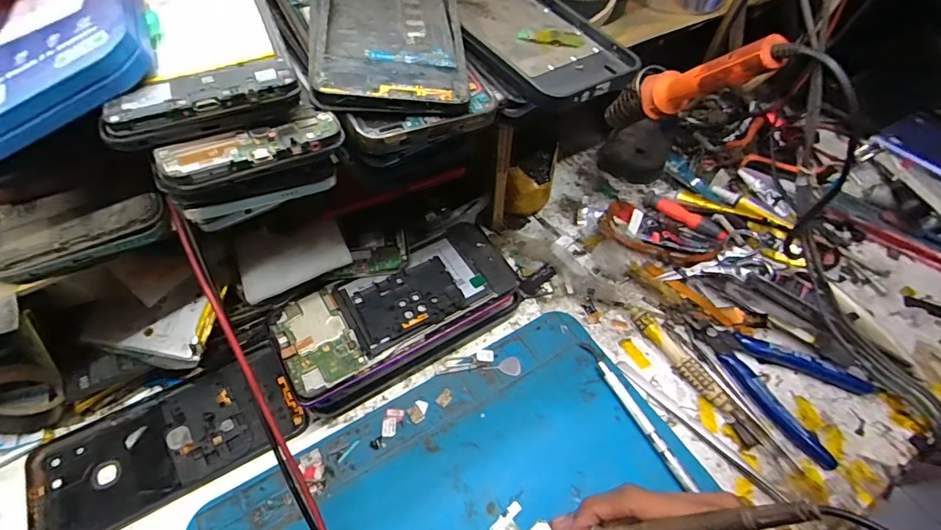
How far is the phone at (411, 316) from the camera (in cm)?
31.3
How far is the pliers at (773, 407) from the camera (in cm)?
32.8
